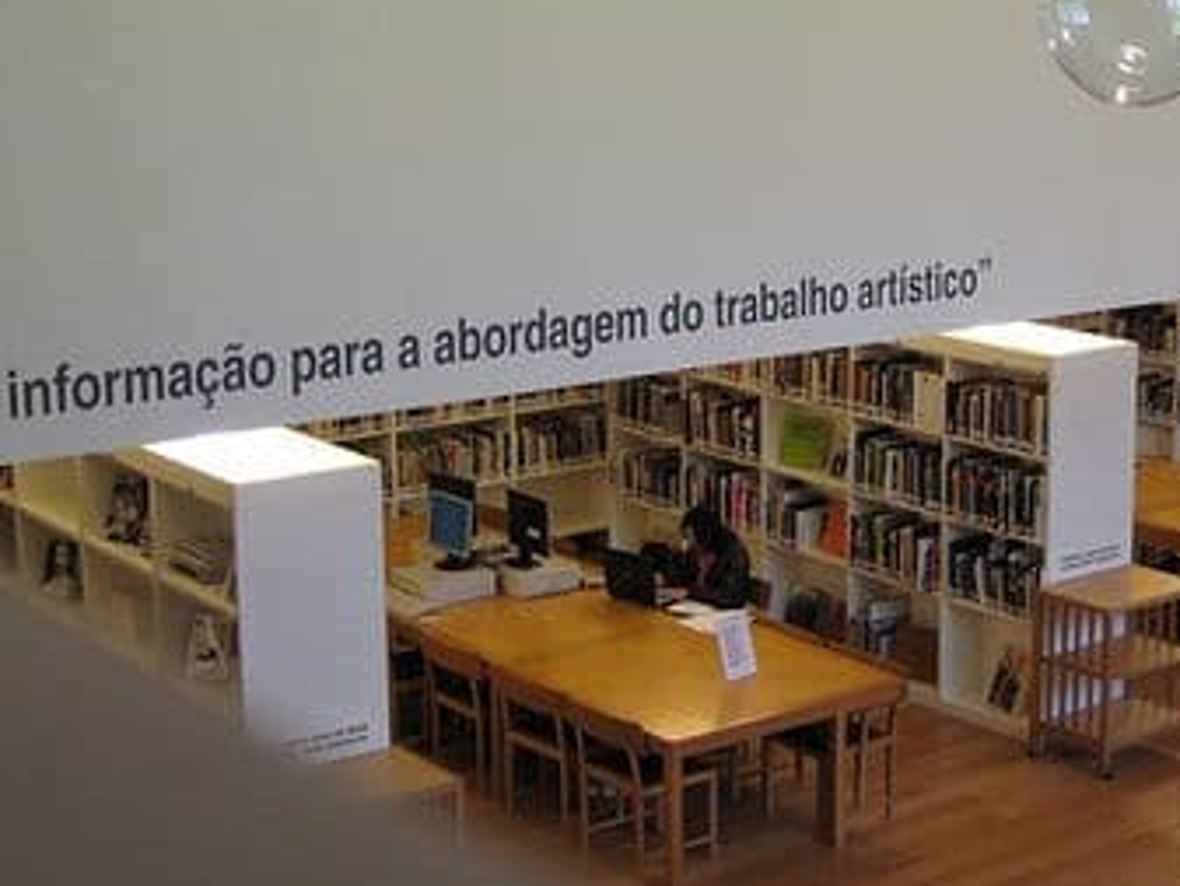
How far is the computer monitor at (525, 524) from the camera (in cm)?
1060.2
